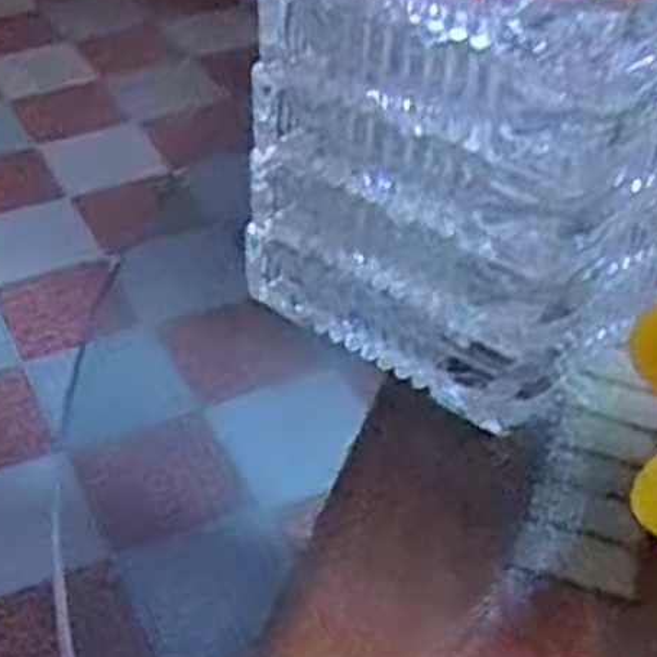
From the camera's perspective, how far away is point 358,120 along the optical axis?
0.42 meters

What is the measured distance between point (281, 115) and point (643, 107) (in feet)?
0.47

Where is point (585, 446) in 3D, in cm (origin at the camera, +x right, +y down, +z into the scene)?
(10.3, 5.0, 46.1)

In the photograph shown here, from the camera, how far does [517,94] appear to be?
0.39 metres

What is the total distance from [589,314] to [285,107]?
148 millimetres

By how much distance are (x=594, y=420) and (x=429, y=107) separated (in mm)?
165

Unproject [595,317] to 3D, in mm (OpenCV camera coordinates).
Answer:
(102, -2, 448)

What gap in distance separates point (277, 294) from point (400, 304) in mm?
76

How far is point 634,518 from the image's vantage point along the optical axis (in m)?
0.43

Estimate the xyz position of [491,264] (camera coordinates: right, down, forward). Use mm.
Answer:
(59, -23, 425)

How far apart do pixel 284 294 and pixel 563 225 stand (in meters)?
0.14

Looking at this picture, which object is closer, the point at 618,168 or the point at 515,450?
the point at 618,168

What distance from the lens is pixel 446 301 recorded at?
441mm

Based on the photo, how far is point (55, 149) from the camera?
6.474 ft

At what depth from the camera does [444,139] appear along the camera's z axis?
401mm

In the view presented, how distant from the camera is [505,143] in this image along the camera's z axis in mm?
398

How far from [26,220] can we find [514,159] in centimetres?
127.0

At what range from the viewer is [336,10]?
1.366 ft

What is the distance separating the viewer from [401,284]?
0.45m
